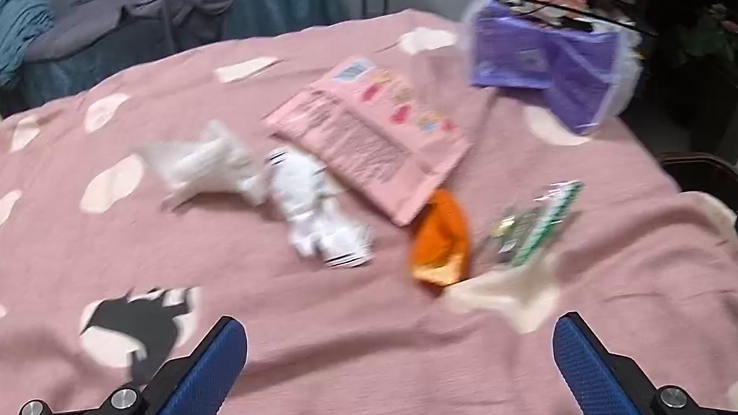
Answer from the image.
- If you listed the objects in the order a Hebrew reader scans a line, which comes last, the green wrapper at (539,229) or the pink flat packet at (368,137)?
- the pink flat packet
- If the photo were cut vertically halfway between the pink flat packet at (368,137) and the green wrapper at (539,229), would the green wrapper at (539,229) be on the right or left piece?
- right
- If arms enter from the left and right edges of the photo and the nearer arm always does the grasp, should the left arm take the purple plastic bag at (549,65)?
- no
